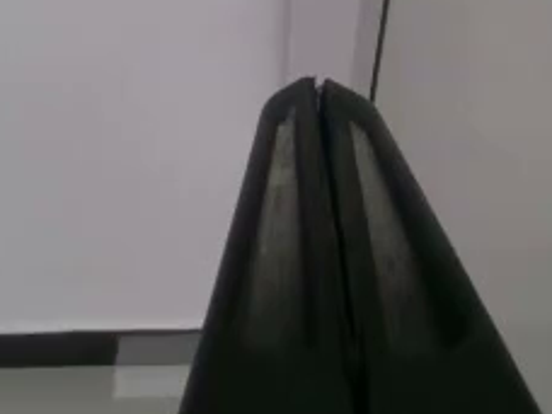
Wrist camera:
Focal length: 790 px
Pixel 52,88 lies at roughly 591 mm from the camera.
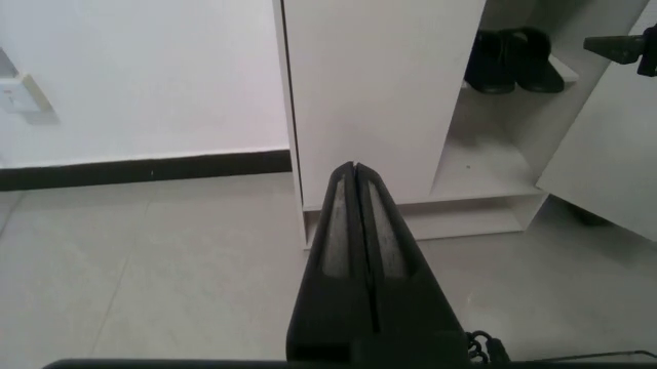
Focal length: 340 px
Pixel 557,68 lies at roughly 481 mm from the camera.
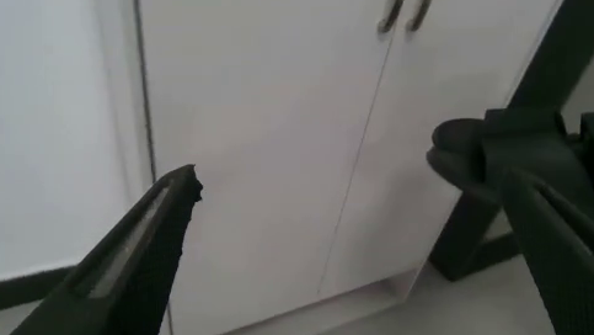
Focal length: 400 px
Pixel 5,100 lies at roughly 478 mm from the camera.
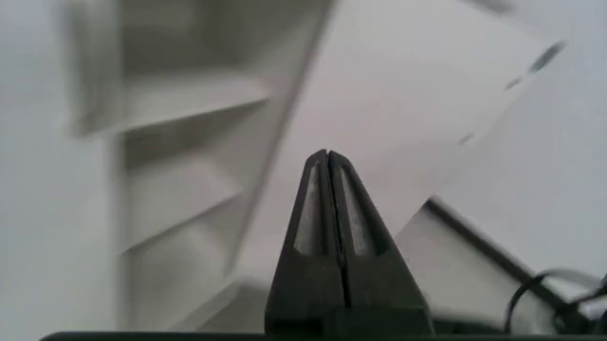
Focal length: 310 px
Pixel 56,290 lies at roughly 192 mm from the camera.
